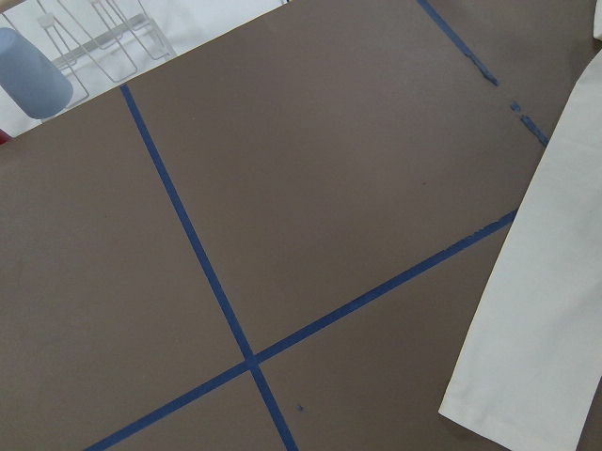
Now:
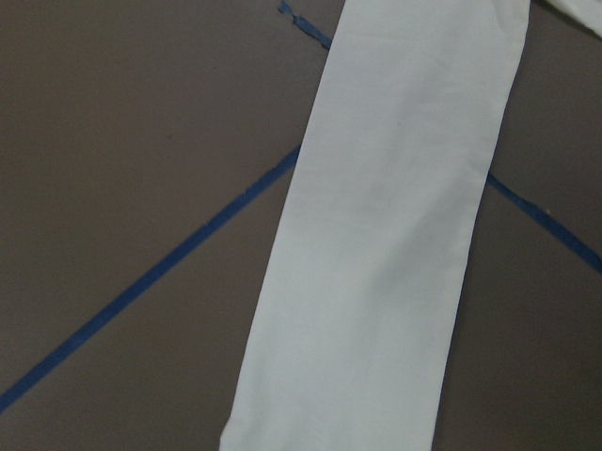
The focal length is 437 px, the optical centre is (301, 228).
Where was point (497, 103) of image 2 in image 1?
out of view
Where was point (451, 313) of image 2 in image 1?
out of view
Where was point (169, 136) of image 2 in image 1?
[424, 184]
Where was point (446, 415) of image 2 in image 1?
[595, 412]
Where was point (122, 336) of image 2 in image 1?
[384, 310]
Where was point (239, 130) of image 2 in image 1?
[474, 190]
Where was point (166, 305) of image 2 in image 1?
[414, 297]
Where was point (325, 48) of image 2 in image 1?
[543, 144]
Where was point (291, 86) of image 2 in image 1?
[514, 168]
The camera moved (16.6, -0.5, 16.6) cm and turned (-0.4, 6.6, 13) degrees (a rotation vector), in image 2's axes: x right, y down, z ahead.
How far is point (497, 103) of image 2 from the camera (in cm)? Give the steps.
Same point in image 1: out of view, so can't triangulate
Estimated depth ≈ 32.2 cm
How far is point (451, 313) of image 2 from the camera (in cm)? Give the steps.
Same point in image 1: out of view, so can't triangulate
Estimated depth ≈ 27.6 cm
